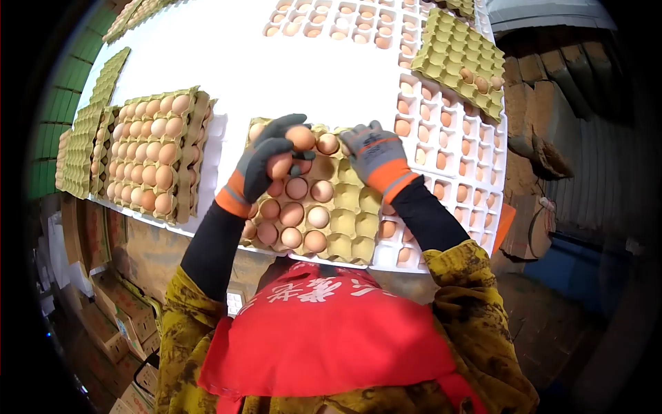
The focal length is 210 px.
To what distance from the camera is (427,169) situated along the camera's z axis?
0.467 m

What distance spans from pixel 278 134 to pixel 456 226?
12.35 inches

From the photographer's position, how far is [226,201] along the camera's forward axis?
0.265 meters

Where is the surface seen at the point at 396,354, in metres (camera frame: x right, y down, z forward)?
(0.043, 0.136, 0.168)

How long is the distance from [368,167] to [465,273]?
0.215 meters

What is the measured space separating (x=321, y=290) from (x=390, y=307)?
9.2 centimetres

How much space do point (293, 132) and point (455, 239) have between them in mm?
296

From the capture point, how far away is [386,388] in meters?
0.133

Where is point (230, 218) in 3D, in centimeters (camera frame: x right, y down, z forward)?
(-18.4, 0.9, 28.2)

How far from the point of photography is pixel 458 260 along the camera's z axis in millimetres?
271

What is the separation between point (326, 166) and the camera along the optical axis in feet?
1.384

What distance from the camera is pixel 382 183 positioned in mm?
305

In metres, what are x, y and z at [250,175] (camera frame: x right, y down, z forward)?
(-0.138, -0.050, 0.262)

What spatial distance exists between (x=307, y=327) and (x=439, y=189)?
1.466ft

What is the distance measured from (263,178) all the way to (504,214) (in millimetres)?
1901

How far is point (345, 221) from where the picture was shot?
1.464ft

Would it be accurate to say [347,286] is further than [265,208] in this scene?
No

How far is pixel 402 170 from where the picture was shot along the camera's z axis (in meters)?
0.308

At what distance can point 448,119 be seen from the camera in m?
0.486
